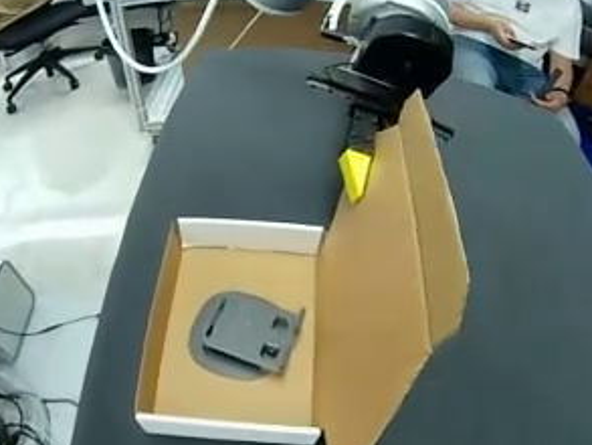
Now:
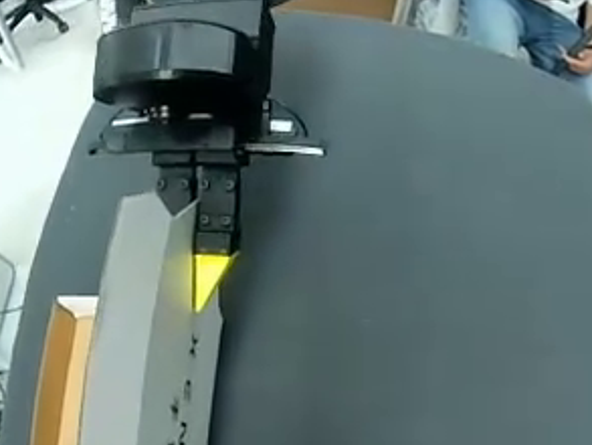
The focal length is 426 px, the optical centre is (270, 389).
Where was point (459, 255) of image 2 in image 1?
[489, 223]
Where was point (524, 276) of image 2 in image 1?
[538, 239]
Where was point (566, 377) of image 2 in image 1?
[584, 311]
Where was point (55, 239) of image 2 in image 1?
[155, 196]
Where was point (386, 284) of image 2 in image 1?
hidden
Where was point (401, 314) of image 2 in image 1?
hidden
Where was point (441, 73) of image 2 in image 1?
[452, 104]
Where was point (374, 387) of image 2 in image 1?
hidden
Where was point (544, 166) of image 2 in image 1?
[538, 169]
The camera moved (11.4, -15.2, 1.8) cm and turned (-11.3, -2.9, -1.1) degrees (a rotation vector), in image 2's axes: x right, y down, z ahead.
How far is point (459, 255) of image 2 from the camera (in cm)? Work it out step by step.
Match in image 1: (489, 223)
Lens distortion: too large to triangulate
Depth ≈ 36.3 cm
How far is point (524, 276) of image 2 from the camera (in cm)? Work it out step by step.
Match in image 1: (538, 239)
Lens distortion: too large to triangulate
Depth ≈ 36.1 cm
